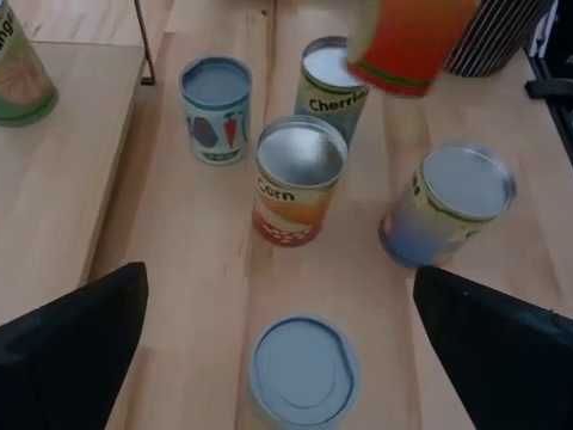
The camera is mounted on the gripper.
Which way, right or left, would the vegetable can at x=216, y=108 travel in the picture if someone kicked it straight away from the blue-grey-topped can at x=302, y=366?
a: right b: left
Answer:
b
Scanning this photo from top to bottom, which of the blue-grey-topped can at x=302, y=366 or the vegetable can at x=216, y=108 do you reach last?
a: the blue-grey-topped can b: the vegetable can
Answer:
a
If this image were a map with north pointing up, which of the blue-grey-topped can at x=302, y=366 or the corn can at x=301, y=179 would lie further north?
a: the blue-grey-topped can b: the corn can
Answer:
b
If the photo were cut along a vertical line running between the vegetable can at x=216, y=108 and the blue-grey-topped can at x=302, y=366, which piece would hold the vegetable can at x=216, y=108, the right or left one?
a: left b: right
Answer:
a
